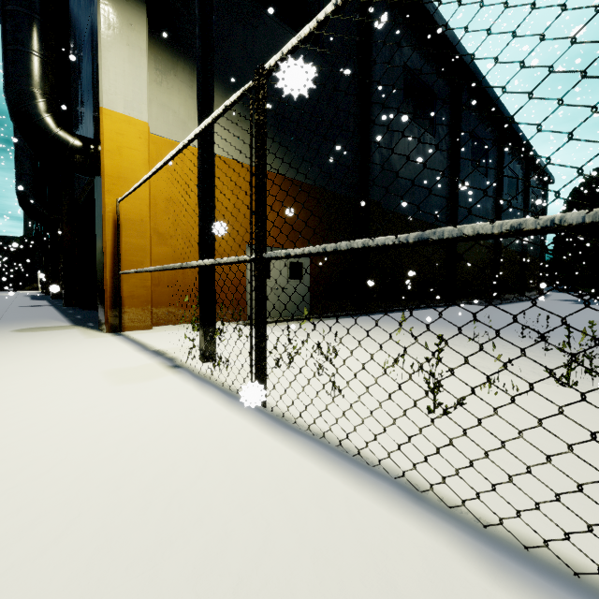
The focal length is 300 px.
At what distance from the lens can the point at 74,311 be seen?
12.2 meters

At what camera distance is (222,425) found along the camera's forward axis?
7.77 ft

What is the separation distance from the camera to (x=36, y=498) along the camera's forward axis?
1550 millimetres

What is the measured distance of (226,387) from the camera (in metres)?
3.25

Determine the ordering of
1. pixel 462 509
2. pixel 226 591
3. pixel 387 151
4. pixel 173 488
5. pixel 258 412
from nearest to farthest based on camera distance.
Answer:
pixel 226 591
pixel 462 509
pixel 173 488
pixel 258 412
pixel 387 151

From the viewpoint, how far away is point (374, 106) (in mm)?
13203

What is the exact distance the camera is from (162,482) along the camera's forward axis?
167 cm

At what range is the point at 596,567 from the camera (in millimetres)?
1187

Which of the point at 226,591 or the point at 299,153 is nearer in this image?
the point at 226,591

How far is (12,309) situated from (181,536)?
1662 cm

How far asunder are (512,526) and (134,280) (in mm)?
7657

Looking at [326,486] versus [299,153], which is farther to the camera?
[299,153]

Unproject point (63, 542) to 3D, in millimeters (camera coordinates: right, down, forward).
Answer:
(-1009, 1037, 1279)

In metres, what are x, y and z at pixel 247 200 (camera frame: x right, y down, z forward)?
(-1.67, -3.18, 9.64)

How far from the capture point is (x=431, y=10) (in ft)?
50.3

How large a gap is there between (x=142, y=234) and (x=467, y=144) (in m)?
23.8

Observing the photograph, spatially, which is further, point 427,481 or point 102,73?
point 102,73

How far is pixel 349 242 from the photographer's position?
1924 mm

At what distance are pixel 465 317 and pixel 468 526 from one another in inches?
485

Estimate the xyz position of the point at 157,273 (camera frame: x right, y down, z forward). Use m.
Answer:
(-3.74, -0.68, 7.90)

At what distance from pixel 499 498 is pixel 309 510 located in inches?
39.5

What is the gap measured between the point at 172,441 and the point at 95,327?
23.4ft

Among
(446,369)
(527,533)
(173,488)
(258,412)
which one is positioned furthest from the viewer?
(446,369)
